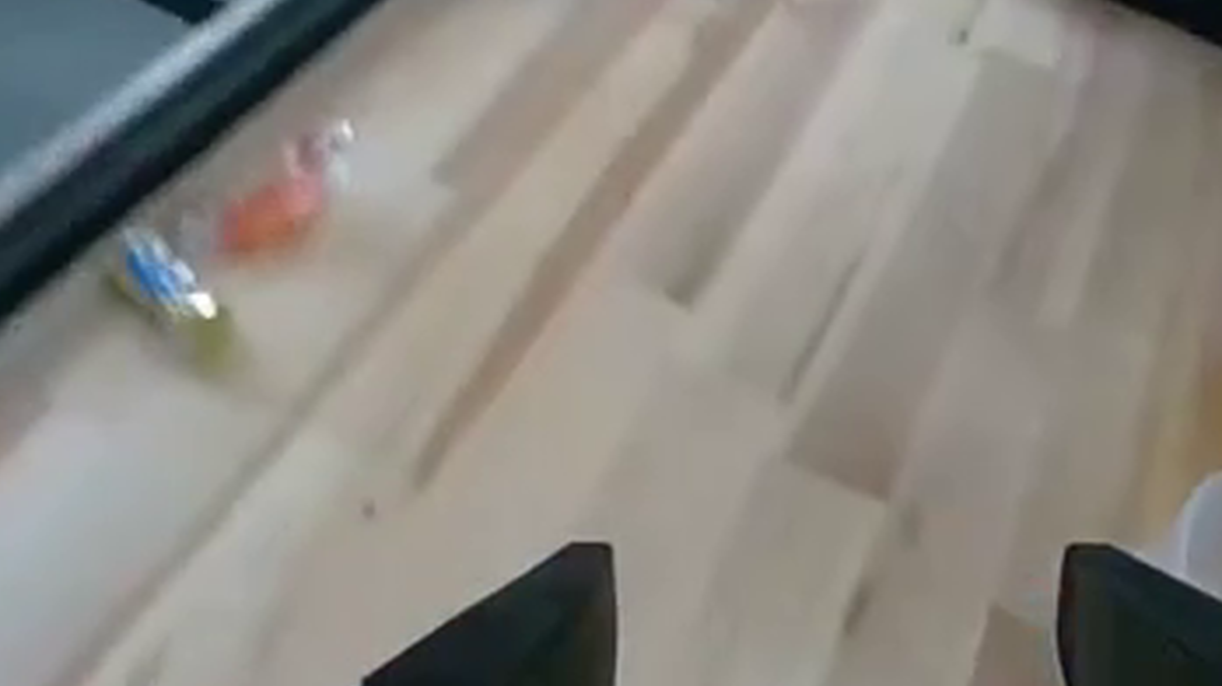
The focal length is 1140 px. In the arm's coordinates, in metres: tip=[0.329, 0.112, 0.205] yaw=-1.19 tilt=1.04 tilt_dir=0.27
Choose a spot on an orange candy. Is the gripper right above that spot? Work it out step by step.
Orange candy: pixel (288, 194)
Where the gripper would land: below the picture
Offset right in the picture ≈ -0.139 m
Offset up in the picture ≈ 0.254 m
Picture right, in the arm's axes = (cos(yaw), sin(yaw)) = (cos(-1.19), sin(-1.19)) = (0.372, -0.928)
Picture up, in the arm's axes = (-sin(yaw), cos(yaw)) = (0.928, 0.372)
Move = offset right * picture right + offset up * picture up = -0.139 * (0.372, -0.928) + 0.254 * (0.928, 0.372) = (0.184, 0.223) m
Target = tip + move = (0.329, 0.112) + (0.184, 0.223) = (0.513, 0.335) m
Distance to move = sqrt(0.184^2 + 0.223^2) = 0.289 m
Lined up (within 0.02 m)? 0.289 >= 0.02, so no
